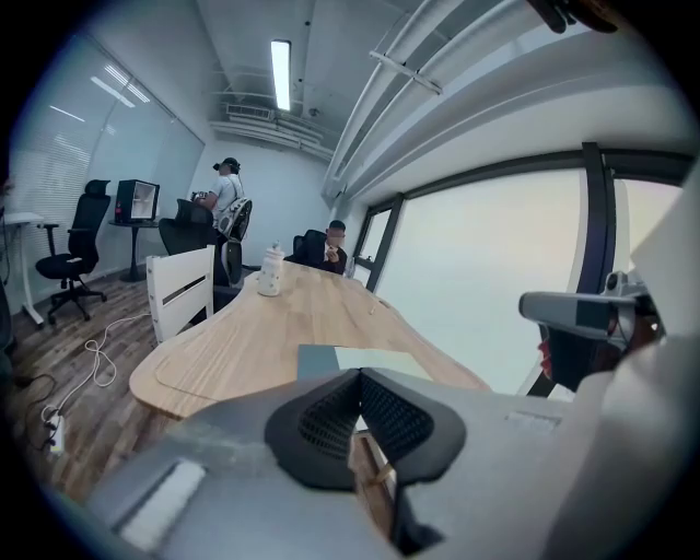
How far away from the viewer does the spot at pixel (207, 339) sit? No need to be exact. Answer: 25 centimetres.
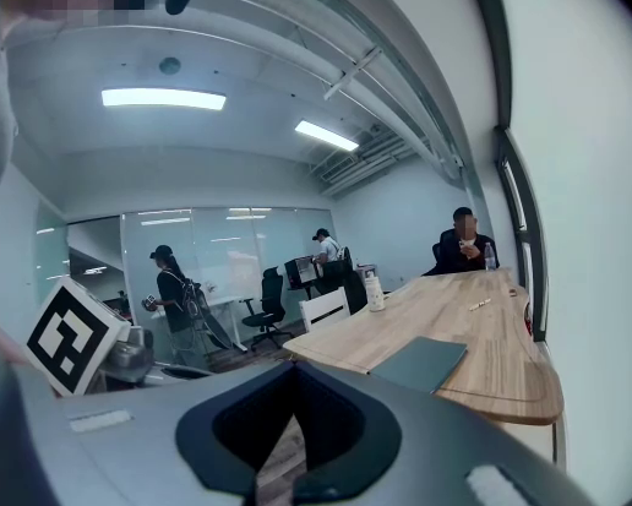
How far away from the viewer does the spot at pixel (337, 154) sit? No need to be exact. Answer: 373 centimetres.
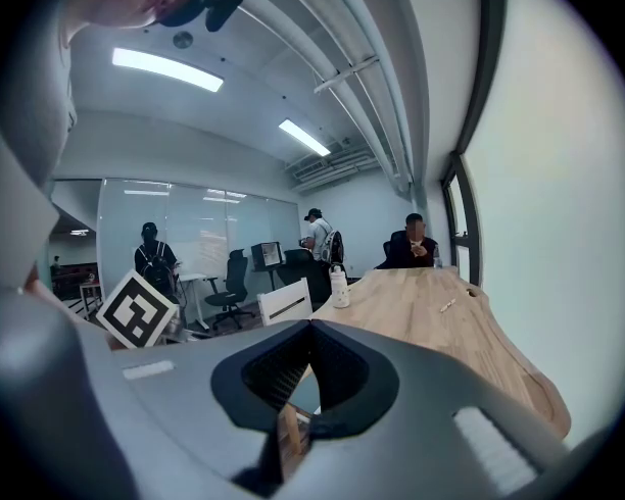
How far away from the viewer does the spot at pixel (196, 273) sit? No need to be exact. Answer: 219 centimetres.
